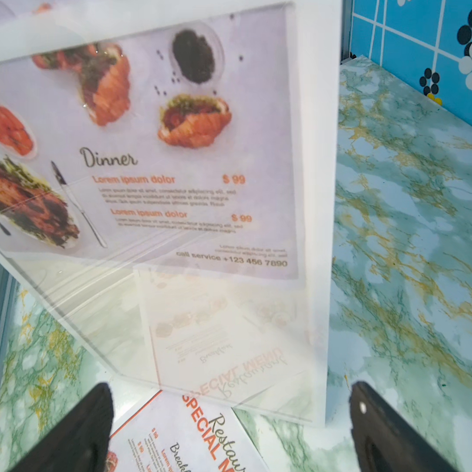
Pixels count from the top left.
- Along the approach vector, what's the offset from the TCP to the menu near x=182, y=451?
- 9.9 centimeters
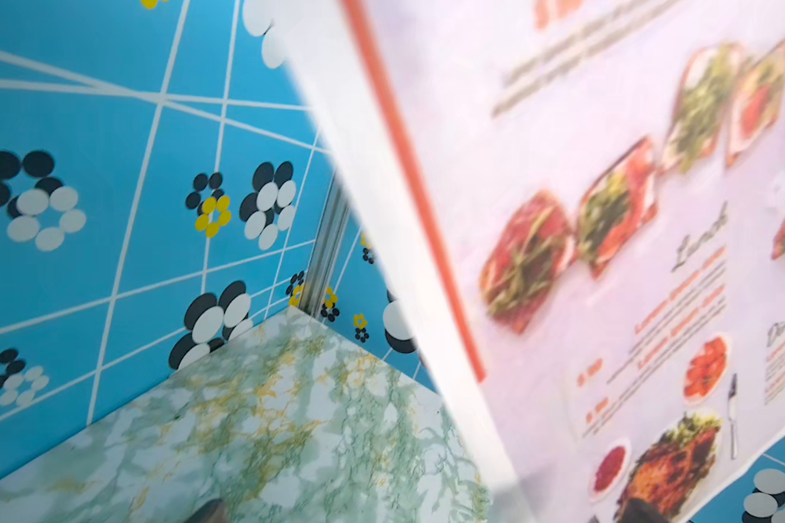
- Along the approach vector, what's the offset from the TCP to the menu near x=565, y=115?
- 2.3 centimeters
